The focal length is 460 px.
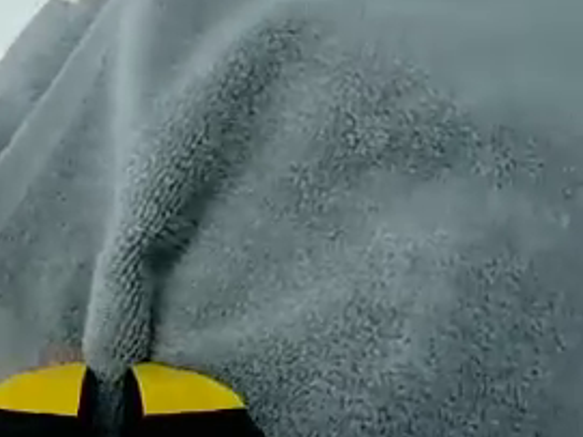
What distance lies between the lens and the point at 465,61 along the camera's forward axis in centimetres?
14.6

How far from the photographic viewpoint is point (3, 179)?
0.121m

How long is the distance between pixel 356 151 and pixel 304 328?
0.170ft

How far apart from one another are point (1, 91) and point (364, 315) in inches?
5.74

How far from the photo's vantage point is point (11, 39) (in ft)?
0.508

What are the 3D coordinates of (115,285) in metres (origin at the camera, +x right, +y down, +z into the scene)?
(-0.045, 0.018, 0.111)

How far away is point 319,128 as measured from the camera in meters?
0.134

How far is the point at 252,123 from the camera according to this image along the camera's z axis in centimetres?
13.1

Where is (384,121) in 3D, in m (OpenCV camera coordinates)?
(0.029, -0.028, 0.136)

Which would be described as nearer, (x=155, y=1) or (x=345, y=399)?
(x=345, y=399)

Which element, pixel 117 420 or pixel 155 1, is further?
pixel 155 1

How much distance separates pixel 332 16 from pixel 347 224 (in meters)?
0.069

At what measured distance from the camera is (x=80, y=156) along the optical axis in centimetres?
12.4

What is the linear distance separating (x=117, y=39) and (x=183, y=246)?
0.074m

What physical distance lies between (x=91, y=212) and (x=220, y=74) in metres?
0.055

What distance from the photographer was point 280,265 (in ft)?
0.406

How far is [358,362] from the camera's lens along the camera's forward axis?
0.117 metres

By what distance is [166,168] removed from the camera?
118 mm

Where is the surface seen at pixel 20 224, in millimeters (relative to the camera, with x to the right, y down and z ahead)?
(-79, 3, 117)

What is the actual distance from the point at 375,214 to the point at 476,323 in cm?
4.5
